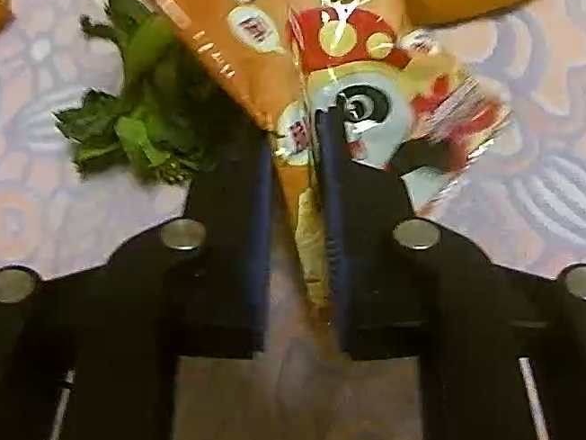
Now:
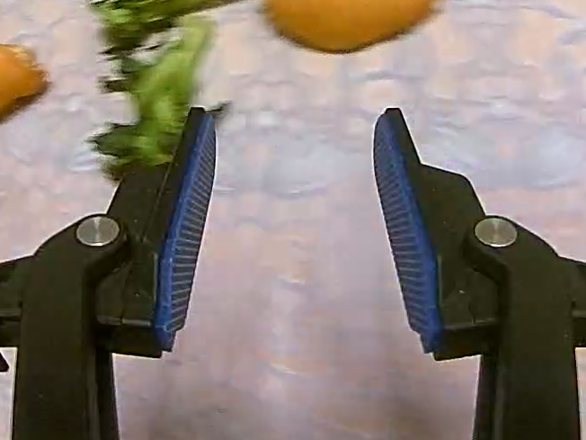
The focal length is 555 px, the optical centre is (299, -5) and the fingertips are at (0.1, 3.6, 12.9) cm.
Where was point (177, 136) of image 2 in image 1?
[183, 128]
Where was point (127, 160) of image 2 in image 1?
[102, 151]
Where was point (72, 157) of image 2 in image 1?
[27, 128]
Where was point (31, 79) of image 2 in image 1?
out of view
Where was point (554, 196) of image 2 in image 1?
out of view
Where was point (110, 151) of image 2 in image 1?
[77, 135]
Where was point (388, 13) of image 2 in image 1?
out of view
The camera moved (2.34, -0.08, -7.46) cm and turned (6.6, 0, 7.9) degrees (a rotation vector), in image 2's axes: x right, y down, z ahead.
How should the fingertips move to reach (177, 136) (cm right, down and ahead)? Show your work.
Match in image 1: (183, 128)
Lens distortion: small
With the camera's turn undone = (183, 128) rotated by (-6.6, 0, -7.9) degrees = (203, 213)
Shift in y = 213 - 136 = 77 px
Pixels from centre = 213 - (-5) = 218 px
Depth = (focal length * move down - pixels from centre * move ahead) / shift = (555 * (-0.08) - 218 * (-7.46)) / 77 = (-44.4 - (-1626.28)) / 77 = 1581.88 / 77 = 20.5 cm
Right of the camera: about -4.7 cm
Down from the camera: about 5.5 cm
Offset = (right, down, depth) - fingertips = (-4.7, 5.5, 20.5) - (0.1, 3.6, 12.9) = (-4.8, 1.9, 7.6) cm
Between the fingers? no
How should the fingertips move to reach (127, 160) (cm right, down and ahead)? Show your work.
Match in image 1: (102, 151)
Lens distortion: large, but it has little effect on this depth
With the camera's turn undone = (102, 151) rotated by (-6.6, 0, -7.9) degrees = (122, 250)
Shift in y = 250 - 160 = 90 px
Pixels from centre = 250 - (-5) = 255 px
Depth = (focal length * move down - pixels from centre * move ahead) / shift = (555 * (-0.08) - 255 * (-7.46)) / 90 = (-44.4 - (-1902.3)) / 90 = 1857.9 / 90 = 20.6 cm
Right of the camera: about -6.9 cm
Down from the camera: about 6.6 cm
Offset = (right, down, depth) - fingertips = (-6.9, 6.6, 20.6) - (0.1, 3.6, 12.9) = (-7.0, 3.0, 7.7) cm
Between the fingers? no
